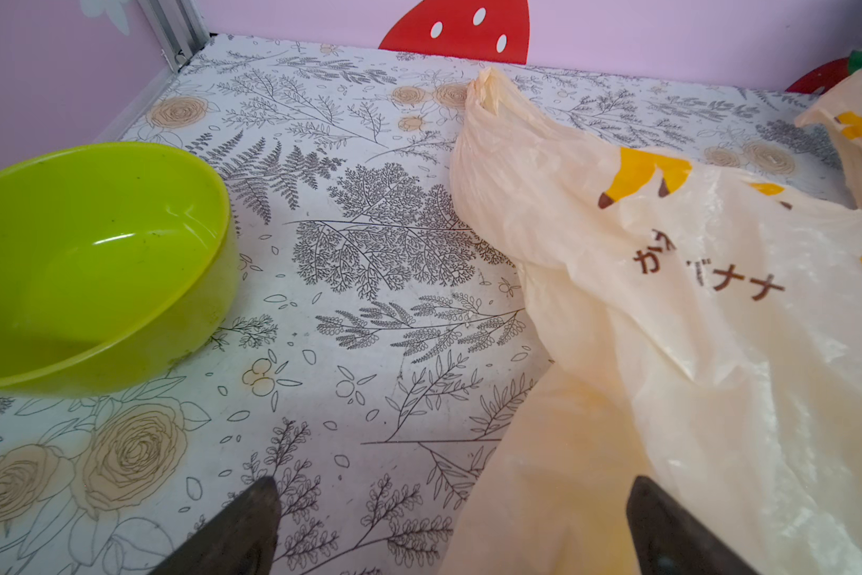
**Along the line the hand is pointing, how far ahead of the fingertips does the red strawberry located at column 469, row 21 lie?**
Approx. 37.1cm

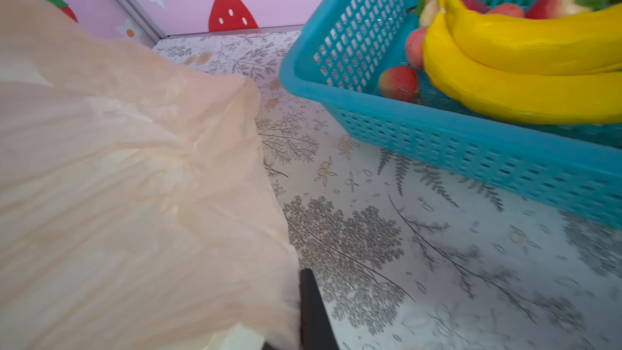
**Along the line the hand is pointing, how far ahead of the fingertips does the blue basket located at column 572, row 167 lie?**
Approx. 2.3cm

